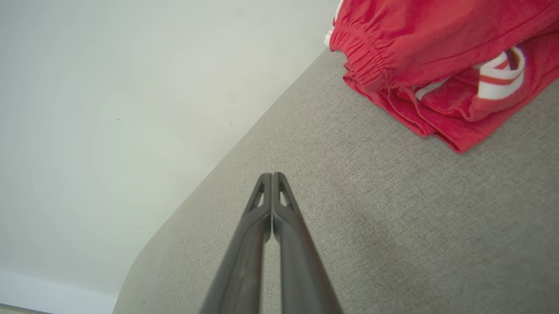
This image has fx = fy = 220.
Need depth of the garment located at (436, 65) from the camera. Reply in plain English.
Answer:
The z-distance from the camera to the garment located at (436, 65) is 5.2 in.
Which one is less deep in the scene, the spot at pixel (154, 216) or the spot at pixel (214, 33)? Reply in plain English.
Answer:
From the camera's viewpoint, the closer of the spot at pixel (154, 216) and the spot at pixel (214, 33) is the spot at pixel (214, 33).
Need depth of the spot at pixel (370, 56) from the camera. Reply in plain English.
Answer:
From the viewpoint of this photo, the spot at pixel (370, 56) is 5.8 in away.
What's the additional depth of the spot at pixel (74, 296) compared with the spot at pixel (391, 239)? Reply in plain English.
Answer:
The depth of the spot at pixel (74, 296) exceeds that of the spot at pixel (391, 239) by 29.4 in.
